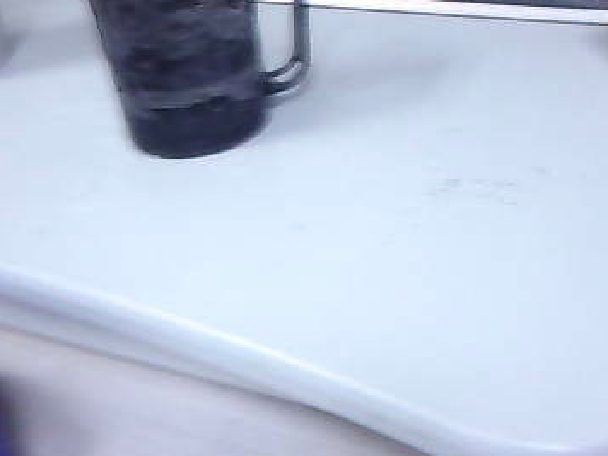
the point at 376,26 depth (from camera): 484 mm
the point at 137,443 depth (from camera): 299 mm
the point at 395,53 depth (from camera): 445 mm
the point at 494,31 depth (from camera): 456 mm
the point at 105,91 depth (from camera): 443 mm
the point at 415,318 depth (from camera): 261 mm
